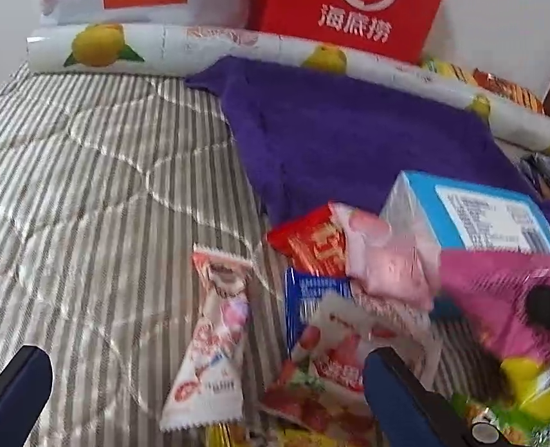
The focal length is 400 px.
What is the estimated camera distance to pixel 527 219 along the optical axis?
27.6 centimetres

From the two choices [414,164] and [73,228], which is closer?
[73,228]

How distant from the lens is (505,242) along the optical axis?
0.801 ft

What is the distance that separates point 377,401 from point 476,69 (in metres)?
0.734

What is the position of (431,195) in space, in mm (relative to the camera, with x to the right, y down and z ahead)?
(108, -20, 254)

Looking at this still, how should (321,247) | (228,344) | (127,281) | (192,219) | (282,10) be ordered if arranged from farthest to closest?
(282,10) → (192,219) → (321,247) → (127,281) → (228,344)

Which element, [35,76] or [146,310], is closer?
[146,310]

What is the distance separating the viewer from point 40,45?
0.326m

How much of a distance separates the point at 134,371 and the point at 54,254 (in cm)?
9.2

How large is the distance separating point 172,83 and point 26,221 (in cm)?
23.8

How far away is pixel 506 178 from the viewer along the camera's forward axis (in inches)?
16.17

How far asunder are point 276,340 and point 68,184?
18.3cm

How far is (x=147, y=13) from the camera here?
0.359 m

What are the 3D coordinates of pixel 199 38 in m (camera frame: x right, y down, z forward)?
(-0.072, -0.193, 0.372)

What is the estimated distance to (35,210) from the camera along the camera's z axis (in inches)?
9.13

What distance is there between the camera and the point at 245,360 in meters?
0.201

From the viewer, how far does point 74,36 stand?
0.333 metres

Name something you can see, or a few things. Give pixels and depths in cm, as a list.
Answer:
- red-and-white strawberry-printed packet (331, 366): 19.1 cm
- grey striped quilted bed (61, 205): 24.2 cm
- red foil packet (312, 240): 24.6 cm
- pale pink wrapped pack (389, 263): 21.3 cm
